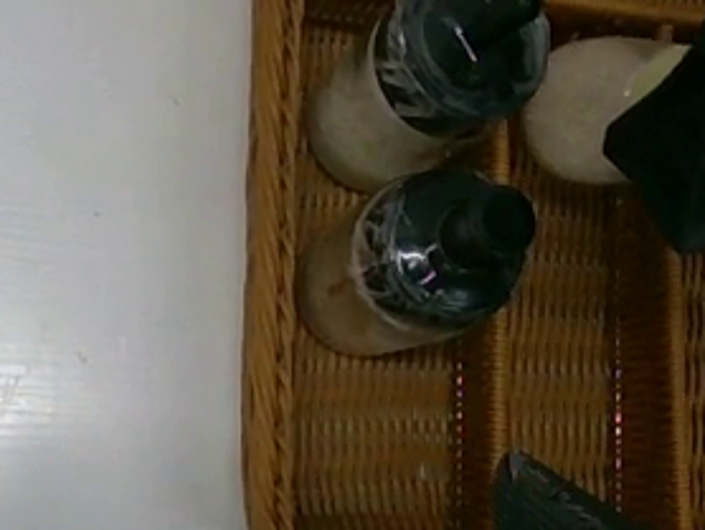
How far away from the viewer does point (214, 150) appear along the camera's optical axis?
463 millimetres

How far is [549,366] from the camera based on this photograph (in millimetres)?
491

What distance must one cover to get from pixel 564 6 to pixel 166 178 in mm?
193

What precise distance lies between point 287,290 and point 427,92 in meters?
0.09

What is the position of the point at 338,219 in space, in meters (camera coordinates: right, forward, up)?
(-0.007, 0.470, 0.021)

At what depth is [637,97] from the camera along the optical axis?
415 millimetres

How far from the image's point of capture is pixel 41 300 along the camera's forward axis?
42.5 cm

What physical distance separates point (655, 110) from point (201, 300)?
20.4 cm

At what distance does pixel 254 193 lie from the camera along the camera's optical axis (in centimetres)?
42.0

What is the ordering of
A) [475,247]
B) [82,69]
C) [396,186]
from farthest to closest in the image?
[82,69] → [396,186] → [475,247]

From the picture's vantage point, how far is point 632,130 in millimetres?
375

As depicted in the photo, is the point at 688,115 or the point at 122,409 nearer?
the point at 688,115

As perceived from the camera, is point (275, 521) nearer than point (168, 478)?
Yes

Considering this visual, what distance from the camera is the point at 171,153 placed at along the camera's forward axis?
45.6 centimetres

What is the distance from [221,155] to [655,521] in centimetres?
25.6

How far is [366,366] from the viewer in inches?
18.13

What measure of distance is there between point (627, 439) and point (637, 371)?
0.107 ft

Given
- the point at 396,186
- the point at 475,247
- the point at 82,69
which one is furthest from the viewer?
the point at 82,69

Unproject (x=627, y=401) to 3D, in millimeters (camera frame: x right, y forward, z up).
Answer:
(129, 484, -65)

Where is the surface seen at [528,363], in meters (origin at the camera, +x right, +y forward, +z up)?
(0.083, 0.487, -0.048)

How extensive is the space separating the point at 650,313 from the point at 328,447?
0.523ft

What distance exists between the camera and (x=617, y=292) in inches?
19.75

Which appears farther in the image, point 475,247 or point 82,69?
point 82,69
